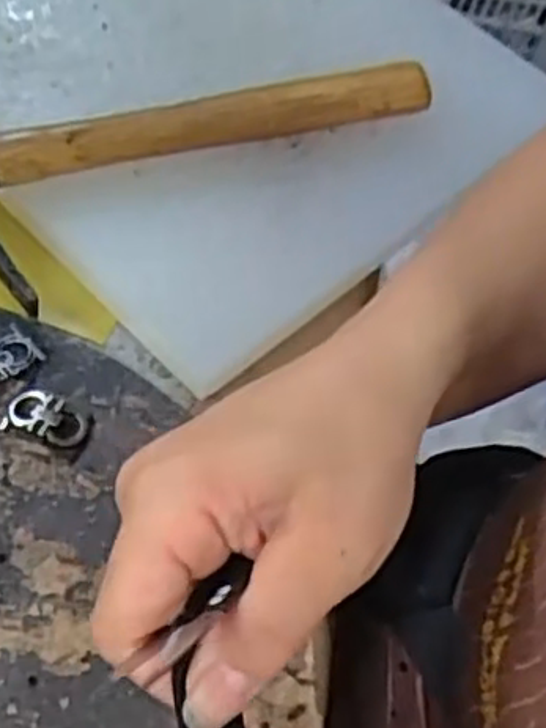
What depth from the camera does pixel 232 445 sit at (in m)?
0.254

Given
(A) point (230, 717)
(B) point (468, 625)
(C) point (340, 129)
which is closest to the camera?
(A) point (230, 717)

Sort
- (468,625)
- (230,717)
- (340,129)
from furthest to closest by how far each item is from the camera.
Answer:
(340,129) → (468,625) → (230,717)

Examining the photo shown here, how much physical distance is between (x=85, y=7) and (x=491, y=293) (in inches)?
11.29

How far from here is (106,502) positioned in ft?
1.162

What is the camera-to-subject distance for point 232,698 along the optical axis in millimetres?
245

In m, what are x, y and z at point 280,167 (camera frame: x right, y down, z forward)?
(0.003, -0.091, 0.461)

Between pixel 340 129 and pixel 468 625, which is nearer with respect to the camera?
pixel 468 625

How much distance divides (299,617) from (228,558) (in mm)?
26

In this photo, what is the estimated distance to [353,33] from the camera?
1.730ft

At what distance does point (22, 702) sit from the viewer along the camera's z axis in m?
0.309

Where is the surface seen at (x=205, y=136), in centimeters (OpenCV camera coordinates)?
(-3.1, -10.2, 44.3)

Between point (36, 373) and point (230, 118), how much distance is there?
0.492 feet

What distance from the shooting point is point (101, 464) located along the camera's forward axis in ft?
1.192

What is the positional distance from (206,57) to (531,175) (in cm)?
19.8

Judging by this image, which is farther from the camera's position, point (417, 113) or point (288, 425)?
point (417, 113)

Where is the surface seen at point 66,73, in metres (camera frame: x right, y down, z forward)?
(-0.100, -0.141, 0.472)

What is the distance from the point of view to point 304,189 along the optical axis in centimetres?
45.7

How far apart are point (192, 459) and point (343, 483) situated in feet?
0.128

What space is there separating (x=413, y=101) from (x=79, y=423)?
224 millimetres

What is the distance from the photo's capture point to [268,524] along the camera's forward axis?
257 mm

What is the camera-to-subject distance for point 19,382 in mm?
377

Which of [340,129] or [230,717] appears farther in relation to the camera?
[340,129]
